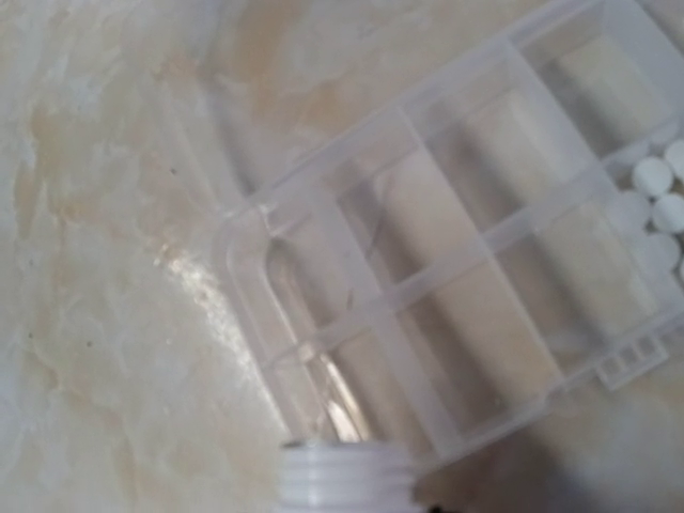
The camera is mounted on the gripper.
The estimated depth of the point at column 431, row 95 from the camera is 12.6 cm.
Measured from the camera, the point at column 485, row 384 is 11.1 cm away.
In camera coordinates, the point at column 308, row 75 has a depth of 13.9 cm.
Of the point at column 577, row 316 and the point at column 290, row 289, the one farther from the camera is the point at column 290, row 289.
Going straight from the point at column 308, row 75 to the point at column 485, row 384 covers 8.9 cm.
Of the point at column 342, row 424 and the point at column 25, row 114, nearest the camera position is the point at column 342, row 424.
